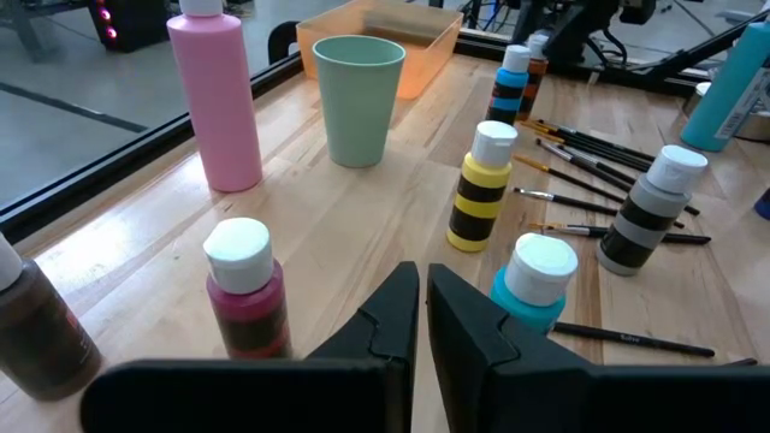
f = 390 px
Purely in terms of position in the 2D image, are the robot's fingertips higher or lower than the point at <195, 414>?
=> Higher
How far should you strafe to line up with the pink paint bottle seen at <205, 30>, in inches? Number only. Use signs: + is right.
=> -5.3
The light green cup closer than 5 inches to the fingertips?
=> No
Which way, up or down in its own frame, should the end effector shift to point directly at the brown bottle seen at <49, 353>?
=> down
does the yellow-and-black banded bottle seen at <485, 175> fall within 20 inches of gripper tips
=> Yes
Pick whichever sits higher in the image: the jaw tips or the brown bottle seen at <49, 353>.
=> The jaw tips
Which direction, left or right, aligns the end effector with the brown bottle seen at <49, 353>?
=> left
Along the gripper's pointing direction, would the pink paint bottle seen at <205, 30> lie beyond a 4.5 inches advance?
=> Yes
